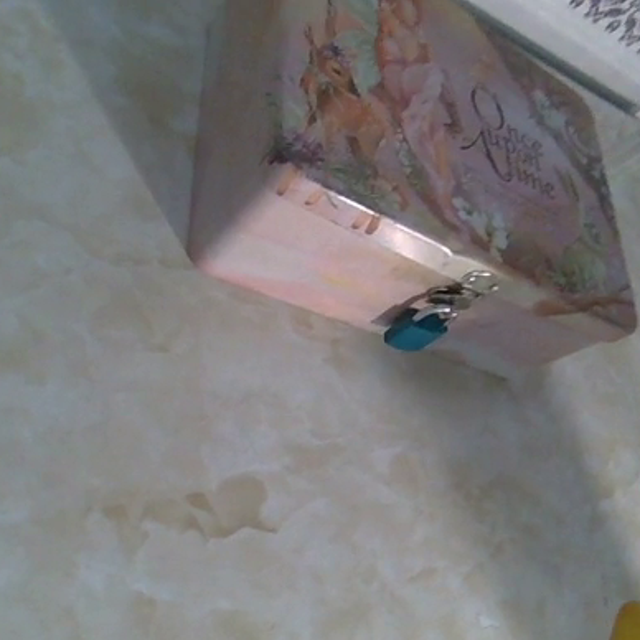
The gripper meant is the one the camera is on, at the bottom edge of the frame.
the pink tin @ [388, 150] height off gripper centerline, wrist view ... Up: 0.043 m.
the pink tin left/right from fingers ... Right: 0.045 m.
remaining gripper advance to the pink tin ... 0.235 m.
